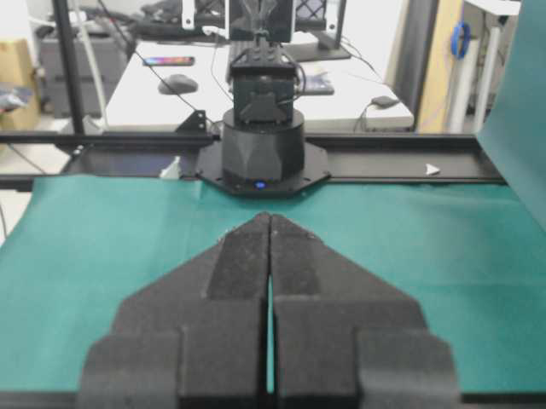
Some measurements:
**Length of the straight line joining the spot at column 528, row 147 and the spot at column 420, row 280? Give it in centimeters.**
25.6

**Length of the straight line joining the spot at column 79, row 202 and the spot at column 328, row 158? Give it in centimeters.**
39.7

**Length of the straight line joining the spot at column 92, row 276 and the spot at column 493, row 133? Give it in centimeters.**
59.8

